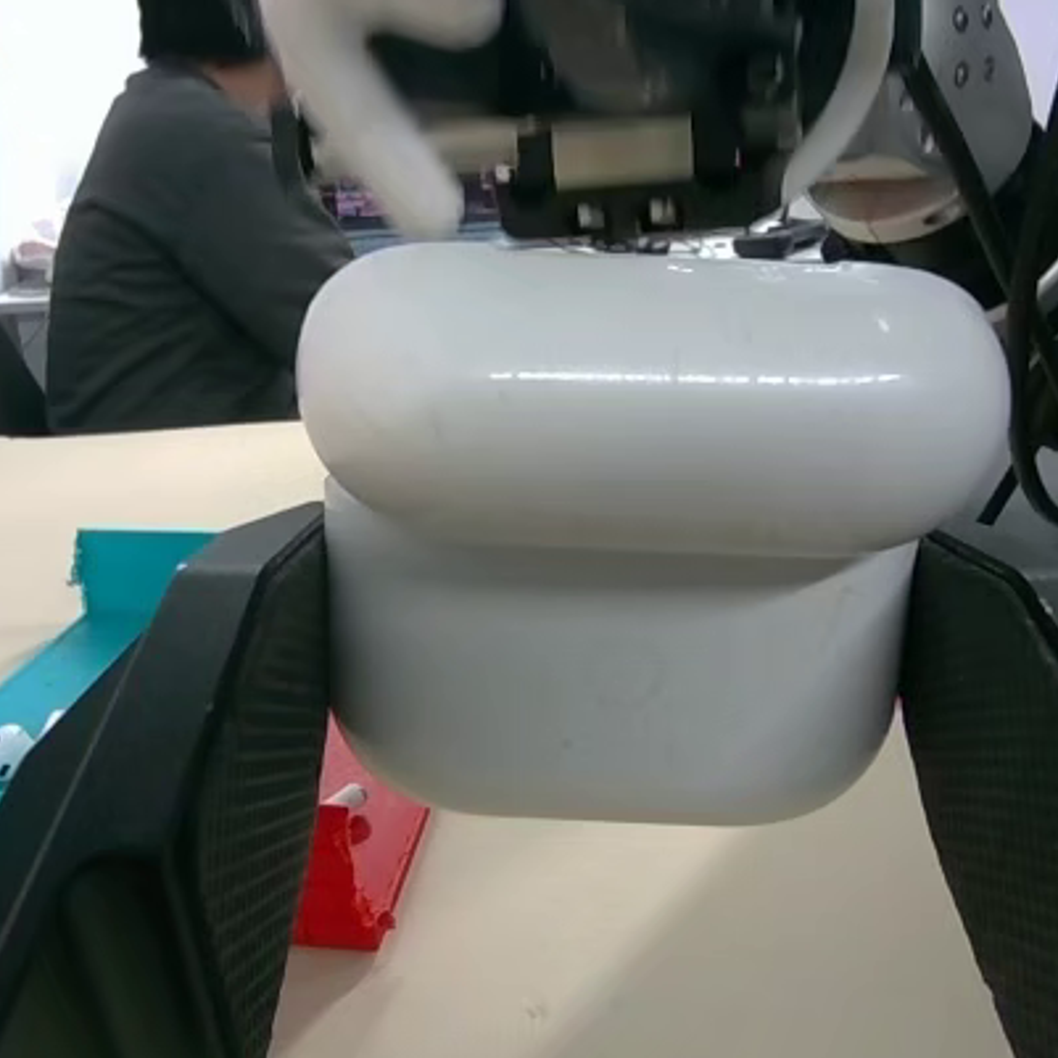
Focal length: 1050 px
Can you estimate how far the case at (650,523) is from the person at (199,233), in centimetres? approx 93.0 centimeters
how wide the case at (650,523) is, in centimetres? Close to 4.9 centimeters.
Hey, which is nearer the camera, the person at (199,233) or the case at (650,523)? The case is nearer.
